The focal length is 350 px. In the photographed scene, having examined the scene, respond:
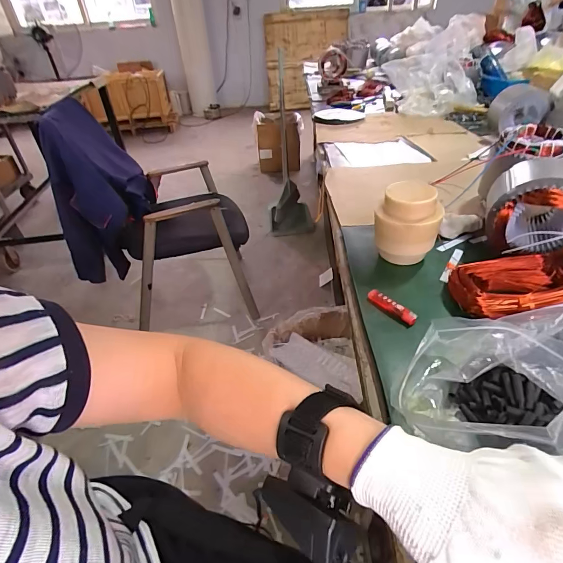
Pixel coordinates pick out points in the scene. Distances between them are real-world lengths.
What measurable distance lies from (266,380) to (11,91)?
2.660 meters

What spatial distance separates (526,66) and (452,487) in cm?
230.5

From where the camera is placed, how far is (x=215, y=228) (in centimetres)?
143.6

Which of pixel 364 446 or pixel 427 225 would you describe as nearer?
pixel 364 446

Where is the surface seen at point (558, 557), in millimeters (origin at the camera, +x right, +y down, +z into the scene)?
(110, 110, 139)

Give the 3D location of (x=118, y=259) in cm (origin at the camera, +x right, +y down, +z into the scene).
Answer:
(-70.0, -9.6, 150.5)

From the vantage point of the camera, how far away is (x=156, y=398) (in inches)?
10.80

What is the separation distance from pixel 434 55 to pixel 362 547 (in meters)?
2.260

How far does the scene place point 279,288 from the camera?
1.931 meters

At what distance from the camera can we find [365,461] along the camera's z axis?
193 millimetres

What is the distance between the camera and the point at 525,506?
0.154m

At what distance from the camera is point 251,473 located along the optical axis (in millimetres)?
1147

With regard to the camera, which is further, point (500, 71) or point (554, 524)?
point (500, 71)

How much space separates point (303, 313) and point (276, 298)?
0.525 m

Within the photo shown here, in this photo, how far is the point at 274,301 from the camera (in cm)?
186.5

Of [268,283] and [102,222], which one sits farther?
[268,283]

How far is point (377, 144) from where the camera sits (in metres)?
1.341

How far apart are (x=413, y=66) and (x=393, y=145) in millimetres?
880

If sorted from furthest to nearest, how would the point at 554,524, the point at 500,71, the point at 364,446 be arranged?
1. the point at 500,71
2. the point at 364,446
3. the point at 554,524

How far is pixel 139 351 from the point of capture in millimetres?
283

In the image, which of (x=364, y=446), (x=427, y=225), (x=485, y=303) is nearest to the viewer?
(x=364, y=446)

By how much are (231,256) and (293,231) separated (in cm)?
102.0

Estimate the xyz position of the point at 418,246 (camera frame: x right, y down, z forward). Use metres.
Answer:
(0.242, -0.062, 0.618)
